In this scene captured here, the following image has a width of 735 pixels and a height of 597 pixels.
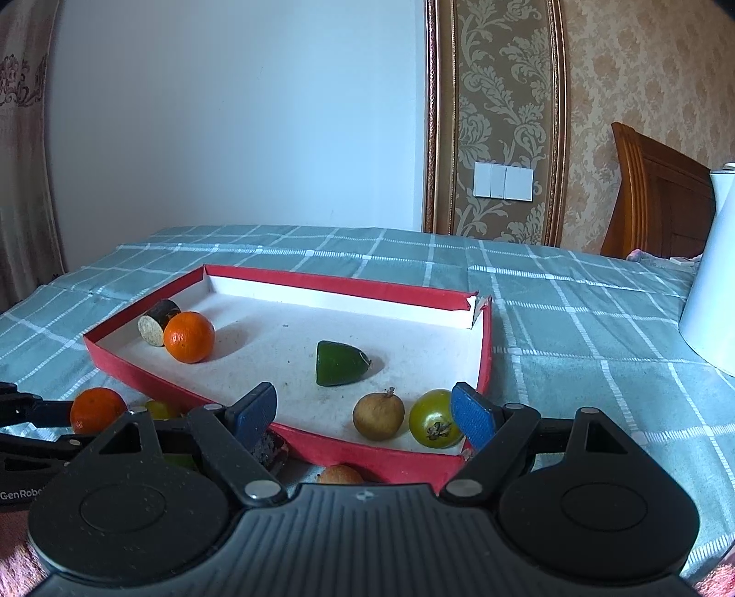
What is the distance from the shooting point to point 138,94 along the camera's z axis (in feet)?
2.308

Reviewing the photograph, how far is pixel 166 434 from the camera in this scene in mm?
78

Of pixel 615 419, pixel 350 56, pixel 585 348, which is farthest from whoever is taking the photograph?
pixel 350 56

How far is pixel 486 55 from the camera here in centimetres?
64.3

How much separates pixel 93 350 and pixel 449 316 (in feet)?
1.044

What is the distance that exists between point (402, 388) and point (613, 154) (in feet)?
3.577

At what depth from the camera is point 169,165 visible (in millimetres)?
808

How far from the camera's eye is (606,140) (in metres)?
0.776

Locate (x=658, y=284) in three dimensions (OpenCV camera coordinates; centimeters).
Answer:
(51.5, -3.8, 43.4)

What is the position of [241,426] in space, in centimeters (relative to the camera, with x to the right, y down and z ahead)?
(-3.8, 3.8, 9.8)

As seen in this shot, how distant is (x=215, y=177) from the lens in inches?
32.93

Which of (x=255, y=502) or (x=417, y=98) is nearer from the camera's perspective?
(x=255, y=502)

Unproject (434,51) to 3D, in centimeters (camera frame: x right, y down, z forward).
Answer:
(16.6, -60.0, 63.2)

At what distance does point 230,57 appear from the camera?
2.268ft

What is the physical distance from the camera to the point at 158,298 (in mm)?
313

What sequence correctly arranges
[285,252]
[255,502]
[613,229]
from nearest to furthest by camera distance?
1. [255,502]
2. [285,252]
3. [613,229]

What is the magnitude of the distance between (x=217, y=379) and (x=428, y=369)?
16.1 cm

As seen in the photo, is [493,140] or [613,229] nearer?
[493,140]

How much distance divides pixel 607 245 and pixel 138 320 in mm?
1180

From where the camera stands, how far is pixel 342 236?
23.37 inches

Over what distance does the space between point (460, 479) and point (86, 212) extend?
1.268 metres

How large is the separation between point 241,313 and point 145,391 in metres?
0.142
